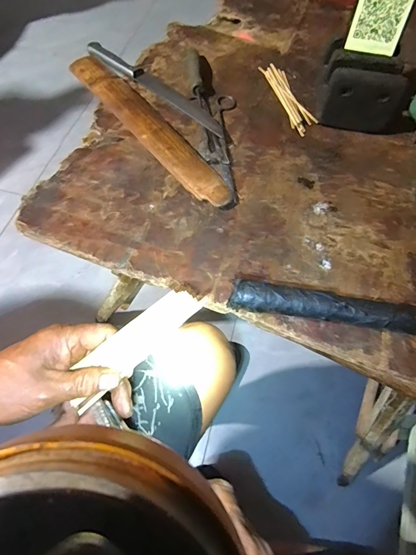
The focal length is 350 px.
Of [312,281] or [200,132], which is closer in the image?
[312,281]

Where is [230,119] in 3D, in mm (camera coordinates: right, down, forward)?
(34, -243, 532)

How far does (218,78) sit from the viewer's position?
0.568 meters

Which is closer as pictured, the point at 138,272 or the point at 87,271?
the point at 138,272

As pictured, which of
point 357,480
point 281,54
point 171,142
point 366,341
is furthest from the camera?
point 357,480

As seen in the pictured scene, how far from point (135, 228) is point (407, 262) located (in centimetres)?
33.6

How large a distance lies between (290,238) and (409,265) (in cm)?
14.9

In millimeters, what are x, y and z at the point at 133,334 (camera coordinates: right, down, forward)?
(-70, 54, 326)

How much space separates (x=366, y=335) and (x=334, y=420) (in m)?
0.615

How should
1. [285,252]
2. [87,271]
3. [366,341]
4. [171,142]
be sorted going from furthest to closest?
[87,271]
[171,142]
[285,252]
[366,341]

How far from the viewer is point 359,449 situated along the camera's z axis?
715 millimetres

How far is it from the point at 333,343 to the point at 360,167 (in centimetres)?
27.5

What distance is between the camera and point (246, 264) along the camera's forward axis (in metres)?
0.417

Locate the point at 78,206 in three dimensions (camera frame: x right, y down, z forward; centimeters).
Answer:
(-16.4, -9.0, 44.0)

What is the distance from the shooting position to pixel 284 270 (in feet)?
1.346

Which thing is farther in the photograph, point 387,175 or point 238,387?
point 238,387

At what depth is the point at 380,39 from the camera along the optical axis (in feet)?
1.637

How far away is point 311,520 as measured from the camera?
2.703 ft

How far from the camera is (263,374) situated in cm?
97.8

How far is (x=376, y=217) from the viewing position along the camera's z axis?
0.462 m

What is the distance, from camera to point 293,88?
57.8cm

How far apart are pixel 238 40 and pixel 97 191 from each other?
412mm

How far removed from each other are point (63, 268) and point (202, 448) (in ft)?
2.157
